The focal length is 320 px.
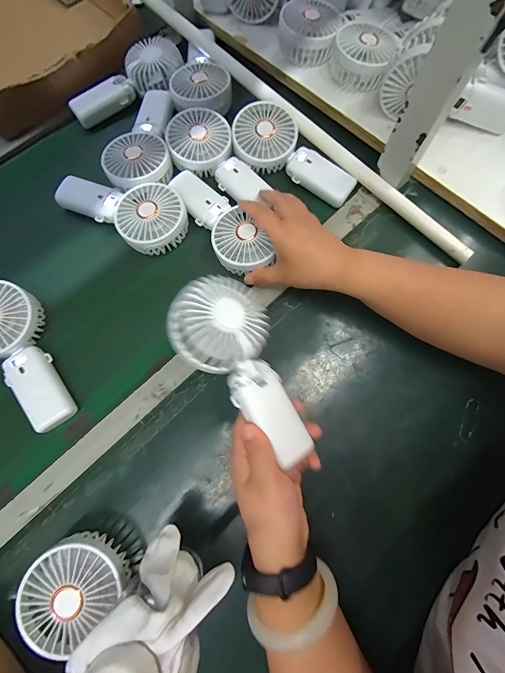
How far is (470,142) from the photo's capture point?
1.437 ft

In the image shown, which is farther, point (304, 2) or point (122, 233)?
point (304, 2)

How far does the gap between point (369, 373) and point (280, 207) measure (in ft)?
0.723

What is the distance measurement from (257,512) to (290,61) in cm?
58.8

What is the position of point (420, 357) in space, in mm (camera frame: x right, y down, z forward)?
(203, 26, 386)

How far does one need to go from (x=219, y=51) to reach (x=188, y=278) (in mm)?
339

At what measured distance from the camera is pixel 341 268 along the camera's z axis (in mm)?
344

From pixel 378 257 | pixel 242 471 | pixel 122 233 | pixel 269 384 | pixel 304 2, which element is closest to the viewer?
pixel 242 471

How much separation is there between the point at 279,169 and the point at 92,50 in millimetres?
316

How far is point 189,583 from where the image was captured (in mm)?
236

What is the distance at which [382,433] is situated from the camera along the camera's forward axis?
0.359 metres

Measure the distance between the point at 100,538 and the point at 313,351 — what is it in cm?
29.0

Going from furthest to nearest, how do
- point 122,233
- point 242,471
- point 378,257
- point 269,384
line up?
1. point 122,233
2. point 378,257
3. point 269,384
4. point 242,471

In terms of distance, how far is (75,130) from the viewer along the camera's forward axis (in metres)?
0.483

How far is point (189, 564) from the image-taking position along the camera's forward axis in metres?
0.250

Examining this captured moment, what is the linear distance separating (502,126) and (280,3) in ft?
1.204

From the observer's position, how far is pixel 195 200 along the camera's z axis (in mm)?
413

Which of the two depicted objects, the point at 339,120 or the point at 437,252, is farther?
the point at 339,120

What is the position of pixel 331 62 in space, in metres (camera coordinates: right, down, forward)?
(0.113, -0.393, 0.459)

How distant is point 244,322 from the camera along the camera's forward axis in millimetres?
290

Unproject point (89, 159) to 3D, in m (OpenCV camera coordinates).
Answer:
(-0.251, -0.273, 0.492)

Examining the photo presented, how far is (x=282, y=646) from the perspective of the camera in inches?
9.31

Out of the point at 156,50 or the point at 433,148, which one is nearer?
the point at 433,148
